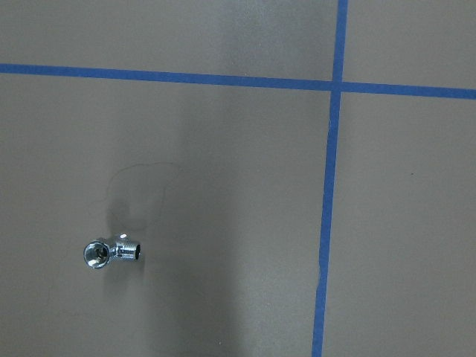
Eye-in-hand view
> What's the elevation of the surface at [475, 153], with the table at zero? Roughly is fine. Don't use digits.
zero inches
